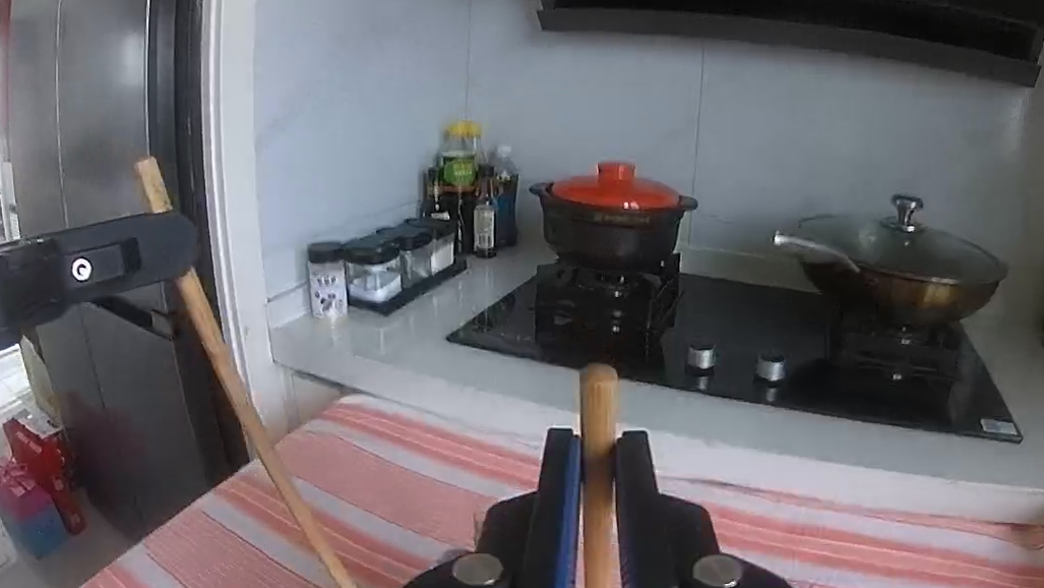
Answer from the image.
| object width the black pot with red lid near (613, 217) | 22 cm |
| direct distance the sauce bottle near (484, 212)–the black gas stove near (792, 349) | 63 cm |
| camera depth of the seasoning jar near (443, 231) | 106 cm |
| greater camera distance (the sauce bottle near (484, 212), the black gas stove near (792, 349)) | the sauce bottle |
